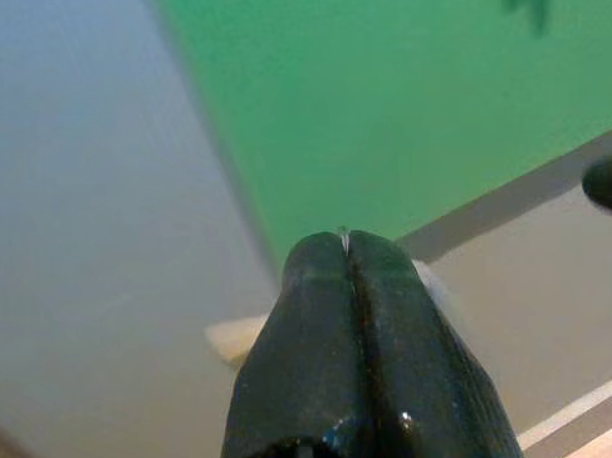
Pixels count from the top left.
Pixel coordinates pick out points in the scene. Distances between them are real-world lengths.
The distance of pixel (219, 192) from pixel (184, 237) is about 5cm.
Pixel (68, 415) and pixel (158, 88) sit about 30cm from each other.
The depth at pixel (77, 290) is 39cm.
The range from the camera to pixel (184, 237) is 40cm.
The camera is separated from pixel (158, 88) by 35cm.
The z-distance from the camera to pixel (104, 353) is 43cm.
